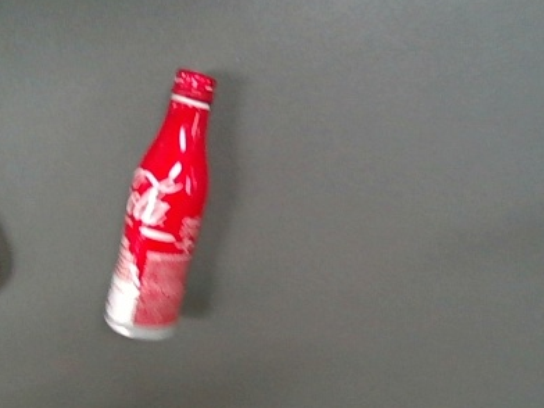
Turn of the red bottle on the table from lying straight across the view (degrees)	75
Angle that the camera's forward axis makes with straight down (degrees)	9
